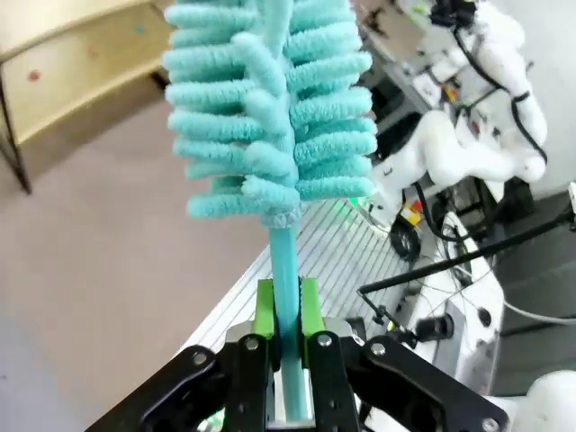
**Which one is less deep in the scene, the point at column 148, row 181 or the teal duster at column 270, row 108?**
teal duster at column 270, row 108

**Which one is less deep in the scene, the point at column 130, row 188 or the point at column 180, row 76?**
point at column 180, row 76

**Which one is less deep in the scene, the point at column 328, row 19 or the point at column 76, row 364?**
point at column 328, row 19

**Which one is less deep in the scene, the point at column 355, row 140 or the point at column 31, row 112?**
point at column 355, row 140

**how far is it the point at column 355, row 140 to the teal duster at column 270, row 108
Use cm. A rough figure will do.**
3

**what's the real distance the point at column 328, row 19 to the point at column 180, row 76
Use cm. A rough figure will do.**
5

